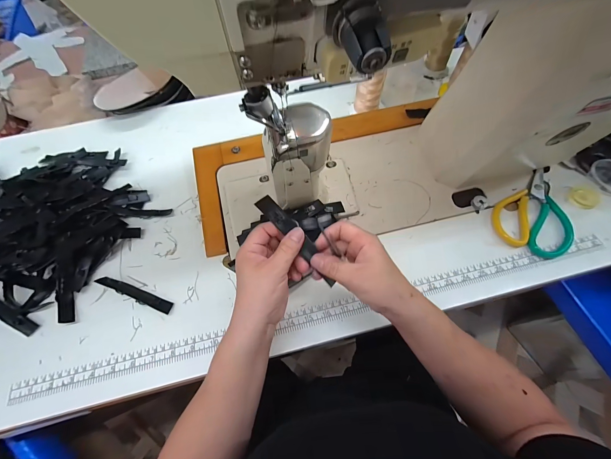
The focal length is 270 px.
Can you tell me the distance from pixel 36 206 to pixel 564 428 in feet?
2.32

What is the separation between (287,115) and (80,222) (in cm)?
37.5

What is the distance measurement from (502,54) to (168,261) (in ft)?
1.64

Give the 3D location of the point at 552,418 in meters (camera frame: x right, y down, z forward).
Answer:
(0.238, 0.182, 0.265)

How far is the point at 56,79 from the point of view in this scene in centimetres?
67.1

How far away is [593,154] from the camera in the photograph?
1.471 feet

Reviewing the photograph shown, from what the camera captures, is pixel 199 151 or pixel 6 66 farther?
pixel 6 66

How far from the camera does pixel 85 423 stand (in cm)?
60.1

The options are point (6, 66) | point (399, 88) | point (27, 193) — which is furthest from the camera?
point (6, 66)

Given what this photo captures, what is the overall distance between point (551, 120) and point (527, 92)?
0.148ft

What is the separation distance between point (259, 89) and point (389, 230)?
0.28m

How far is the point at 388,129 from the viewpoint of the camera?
487 millimetres

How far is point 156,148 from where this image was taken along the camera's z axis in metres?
0.53

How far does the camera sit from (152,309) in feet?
1.24

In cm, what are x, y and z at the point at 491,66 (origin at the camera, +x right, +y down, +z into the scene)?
(21.4, -18.7, 31.6)

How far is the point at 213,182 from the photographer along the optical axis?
45.6 cm

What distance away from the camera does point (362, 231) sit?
29.6 cm

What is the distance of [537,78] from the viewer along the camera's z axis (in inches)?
10.79

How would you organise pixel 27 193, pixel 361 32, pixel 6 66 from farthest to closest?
pixel 6 66
pixel 27 193
pixel 361 32

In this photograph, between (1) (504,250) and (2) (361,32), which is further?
(1) (504,250)

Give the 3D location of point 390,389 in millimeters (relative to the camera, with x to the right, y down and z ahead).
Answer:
(157, 296, 511)

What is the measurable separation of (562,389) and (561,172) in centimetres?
89.5
